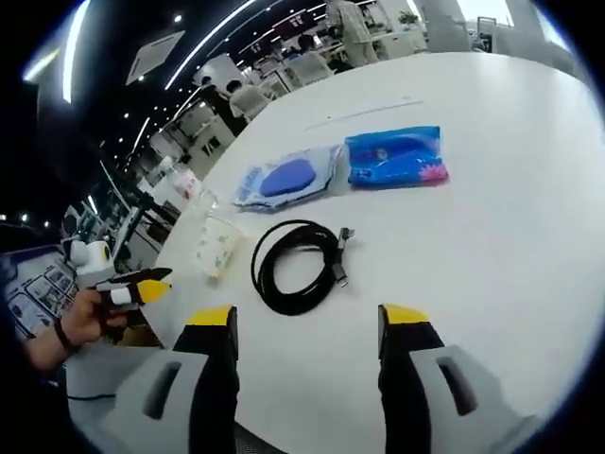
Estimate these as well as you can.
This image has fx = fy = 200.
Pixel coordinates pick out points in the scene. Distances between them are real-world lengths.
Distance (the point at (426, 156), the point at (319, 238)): 164 millimetres
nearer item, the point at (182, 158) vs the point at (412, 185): The point at (412, 185)
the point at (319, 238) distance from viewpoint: 219 millimetres
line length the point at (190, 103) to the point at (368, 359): 6146 millimetres
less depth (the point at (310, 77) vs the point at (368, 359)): The point at (368, 359)
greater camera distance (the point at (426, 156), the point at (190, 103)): The point at (190, 103)
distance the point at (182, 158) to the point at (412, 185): 6052 millimetres
